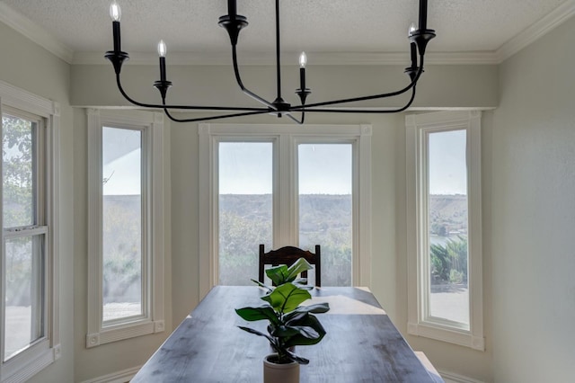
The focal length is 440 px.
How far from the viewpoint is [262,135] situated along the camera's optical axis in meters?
3.64

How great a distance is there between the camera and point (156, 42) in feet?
9.34

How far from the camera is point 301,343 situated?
126cm

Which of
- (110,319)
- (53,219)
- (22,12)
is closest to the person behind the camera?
(22,12)

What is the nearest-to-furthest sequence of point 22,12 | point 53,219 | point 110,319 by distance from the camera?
1. point 22,12
2. point 53,219
3. point 110,319

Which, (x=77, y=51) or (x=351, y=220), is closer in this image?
(x=77, y=51)

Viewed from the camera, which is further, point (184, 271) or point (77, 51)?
point (184, 271)

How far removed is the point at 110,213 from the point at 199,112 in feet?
3.47

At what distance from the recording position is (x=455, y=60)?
120 inches

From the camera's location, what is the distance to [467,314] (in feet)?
11.0

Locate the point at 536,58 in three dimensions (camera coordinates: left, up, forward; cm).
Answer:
(-146, 77, 260)

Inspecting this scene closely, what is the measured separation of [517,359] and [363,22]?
2.29m

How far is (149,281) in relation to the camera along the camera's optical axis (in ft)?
11.6

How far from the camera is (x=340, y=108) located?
3148mm

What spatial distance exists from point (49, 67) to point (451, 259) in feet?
10.3

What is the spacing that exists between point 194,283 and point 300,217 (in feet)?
3.38

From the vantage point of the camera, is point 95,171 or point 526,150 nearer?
point 526,150

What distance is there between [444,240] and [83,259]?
2.71m

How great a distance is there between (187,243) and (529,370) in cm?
256

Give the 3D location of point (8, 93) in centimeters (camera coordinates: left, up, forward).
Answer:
(148, 52, 236)

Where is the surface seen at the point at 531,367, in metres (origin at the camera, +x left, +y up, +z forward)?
(-1.46, -1.05, 2.66)

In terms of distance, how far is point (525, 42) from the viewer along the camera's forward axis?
2691 millimetres

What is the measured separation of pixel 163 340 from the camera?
3.61m
